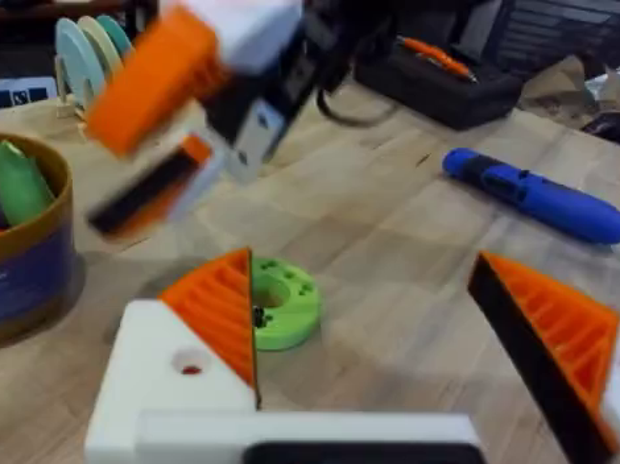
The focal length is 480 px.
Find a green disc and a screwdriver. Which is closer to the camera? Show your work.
Green disc: pixel (285, 291), depth ≈ 39.0 cm
Screwdriver: pixel (569, 210), depth ≈ 52.0 cm
Comparison: 39.0 < 52.0
Answer: green disc
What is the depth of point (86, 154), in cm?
54.9
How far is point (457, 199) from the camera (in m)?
0.575
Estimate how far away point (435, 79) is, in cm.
73.6
